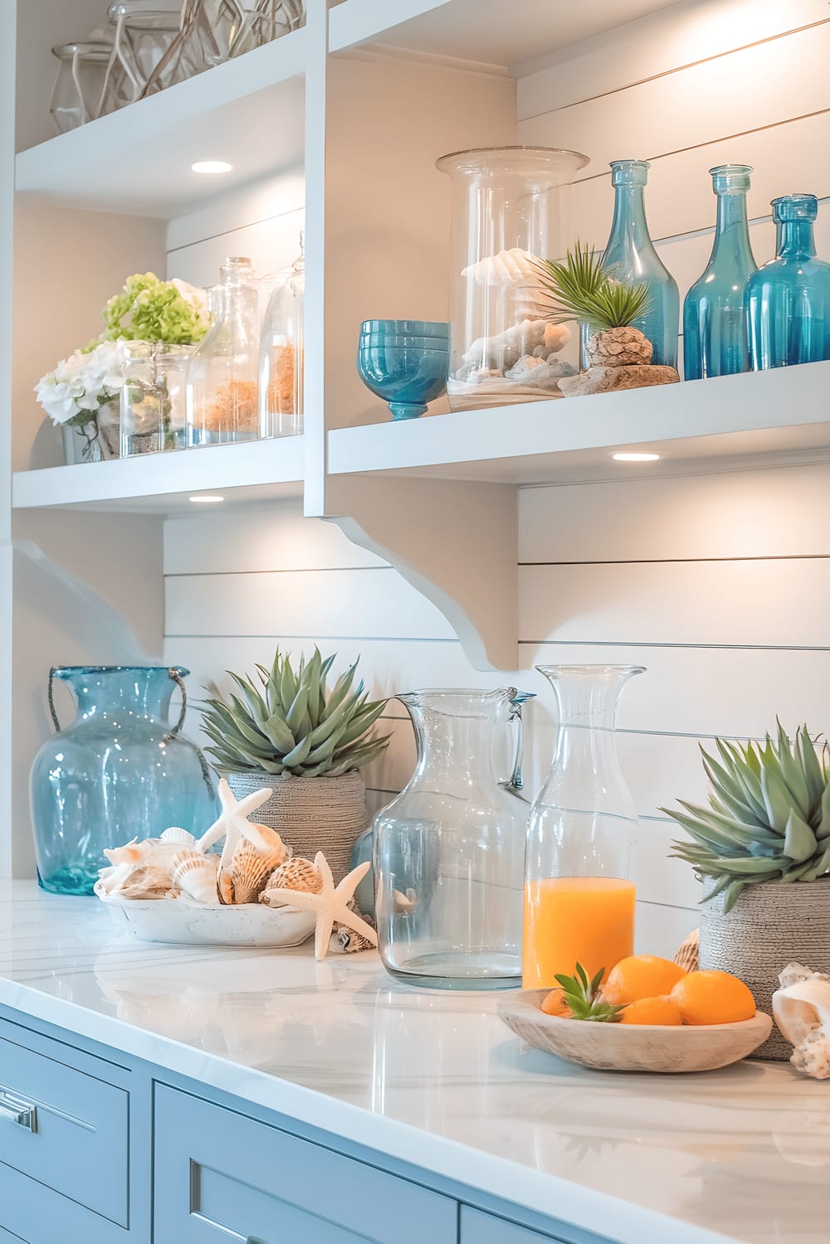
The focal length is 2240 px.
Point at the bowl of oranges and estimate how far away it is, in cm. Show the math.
Pixel: (641, 1017)
Opposite edges: (499, 1014), (770, 1022)
Apparent size = √((770 − 499)² + (1022 − 1014)²) = 271 px
Physical size ≈ 24.6 cm
Depth = focal length × physical size / apparent size = 2240 × 24.6 / 271 = 203.3 cm
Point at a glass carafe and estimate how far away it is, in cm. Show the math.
Pixel: (580, 835)
Opposite edges: (570, 974), (593, 666)
Apparent size = √((593 − 570)² + (974 − 666)²) = 309 px
Physical size ≈ 31.3 cm
Depth = focal length × physical size / apparent size = 2240 × 31.3 / 309 = 226.9 cm
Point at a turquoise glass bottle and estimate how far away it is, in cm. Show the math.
Pixel: (720, 286)
Opposite edges: (710, 373), (738, 164)
Apparent size = √((738 − 710)² + (373 − 164)²) = 211 px
Physical size ≈ 19.7 cm
Depth = focal length × physical size / apparent size = 2240 × 19.7 / 211 = 209.1 cm
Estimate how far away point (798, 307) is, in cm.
200.9
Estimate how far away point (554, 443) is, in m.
2.17
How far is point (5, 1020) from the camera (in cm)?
248.7
